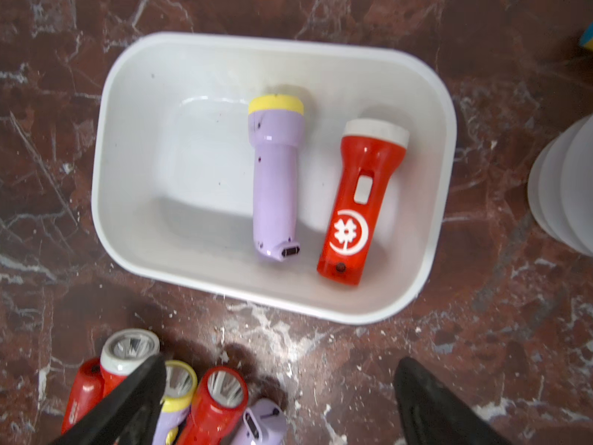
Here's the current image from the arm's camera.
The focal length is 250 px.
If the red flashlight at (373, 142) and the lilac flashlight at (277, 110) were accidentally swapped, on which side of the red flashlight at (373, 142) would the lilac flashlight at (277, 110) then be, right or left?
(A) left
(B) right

(B)

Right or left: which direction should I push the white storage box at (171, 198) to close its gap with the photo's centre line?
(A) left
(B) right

(B)

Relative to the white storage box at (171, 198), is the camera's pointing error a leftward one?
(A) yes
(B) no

(B)

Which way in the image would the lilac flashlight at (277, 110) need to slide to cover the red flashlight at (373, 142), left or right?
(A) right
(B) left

(A)

